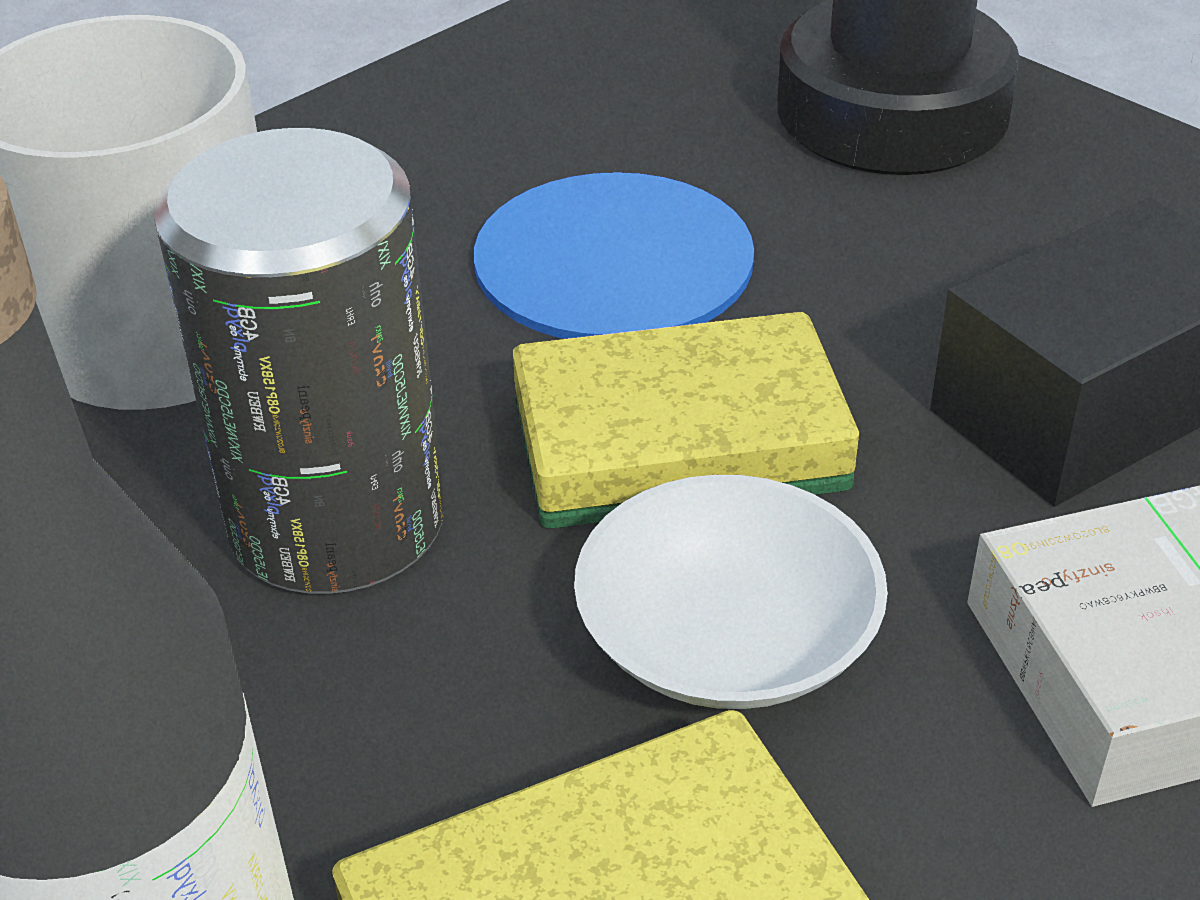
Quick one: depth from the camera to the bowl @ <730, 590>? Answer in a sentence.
The camera is separated from the bowl @ <730, 590> by 0.487 meters.
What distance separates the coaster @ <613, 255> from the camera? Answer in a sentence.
Looking through the camera, the coaster @ <613, 255> is about 0.613 meters away.
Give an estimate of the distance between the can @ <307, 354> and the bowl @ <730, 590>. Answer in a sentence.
From the can @ <307, 354> to the bowl @ <730, 590> it is 0.142 meters.
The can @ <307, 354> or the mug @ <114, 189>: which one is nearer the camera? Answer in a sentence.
Checking the can @ <307, 354> against the mug @ <114, 189>, the one with less depth is the can.
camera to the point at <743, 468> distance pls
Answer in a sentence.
From the lens, the point at <743, 468> is about 0.509 meters away.
